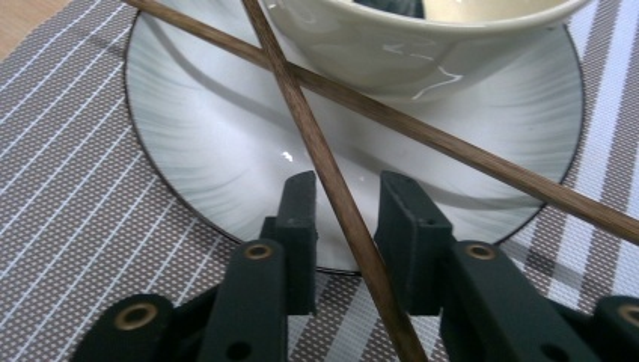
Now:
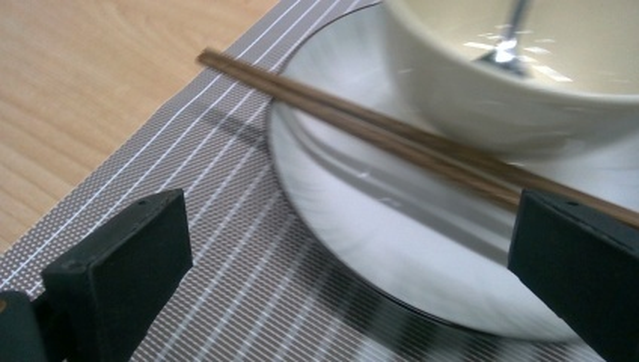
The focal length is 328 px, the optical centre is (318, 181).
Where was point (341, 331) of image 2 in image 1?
[208, 266]
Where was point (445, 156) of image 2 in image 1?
[312, 91]
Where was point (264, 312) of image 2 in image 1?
[135, 249]
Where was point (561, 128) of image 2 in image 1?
[401, 62]
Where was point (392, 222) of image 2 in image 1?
[268, 160]
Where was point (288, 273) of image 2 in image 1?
[162, 212]
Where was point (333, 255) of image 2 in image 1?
[177, 194]
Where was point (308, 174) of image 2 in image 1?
[180, 110]
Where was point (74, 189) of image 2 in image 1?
out of view
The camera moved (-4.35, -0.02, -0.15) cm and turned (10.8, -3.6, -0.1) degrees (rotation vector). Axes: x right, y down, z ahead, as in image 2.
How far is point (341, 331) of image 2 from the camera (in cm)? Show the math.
Match in image 1: (208, 266)
Lens distortion: small
With the camera's turn undone = (208, 266) rotated by (-10.8, 3.6, 0.1) degrees = (224, 334)
Parallax in x = 224 - 341 = -117 px
Pixels from centre = 224 - 318 = -94 px
Depth = (focal length · move right - pixels from centre · move ahead) / parallax = (328 · (-4.35) - (-94) · (-0.15)) / (-117) = (-1426.8 - 14.1) / (-117) = -1440.9 / (-117) = 12.3 cm
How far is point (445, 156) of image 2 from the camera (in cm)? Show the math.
Match in image 1: (312, 91)
Lens distortion: small
With the camera's turn undone = (312, 91) rotated by (-10.8, 3.6, 0.1) degrees = (333, 155)
Parallax in x = 333 - 445 = -112 px
Pixels from centre = 333 - 318 = 15 px
Depth = (focal length · move right - pixels from centre · move ahead) / parallax = (328 · (-4.35) - 15 · (-0.15)) / (-112) = (-1426.8 - (-2.25)) / (-112) = -1424.55 / (-112) = 12.7 cm
